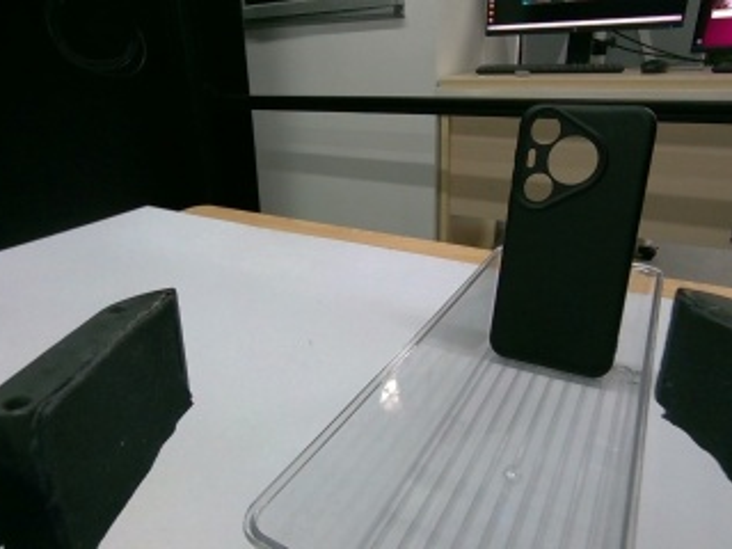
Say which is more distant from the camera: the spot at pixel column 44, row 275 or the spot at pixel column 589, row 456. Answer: the spot at pixel column 44, row 275
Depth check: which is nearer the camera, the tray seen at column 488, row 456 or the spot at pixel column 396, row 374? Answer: the spot at pixel column 396, row 374
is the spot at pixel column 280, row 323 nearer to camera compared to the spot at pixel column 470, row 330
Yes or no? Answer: no
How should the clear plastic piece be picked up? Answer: Grip it gently by its raised rim and keep it level so that nothing on it tips over.
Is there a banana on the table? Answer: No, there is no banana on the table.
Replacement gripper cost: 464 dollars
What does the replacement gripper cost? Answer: The replacement gripper costs 464 dollars.
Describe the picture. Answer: A black phone case with camera cutouts stands upright on a clear ribbed plastic tray on a white-covered table, with dark gripper fingers at the sides and computer monitors in the background.
